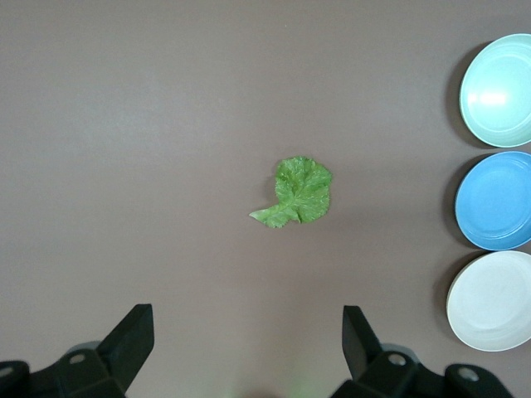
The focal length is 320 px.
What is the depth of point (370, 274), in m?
0.664
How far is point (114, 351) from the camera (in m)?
0.115
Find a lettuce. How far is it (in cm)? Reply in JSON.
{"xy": [303, 180], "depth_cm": 61.2}
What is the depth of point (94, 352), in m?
0.110
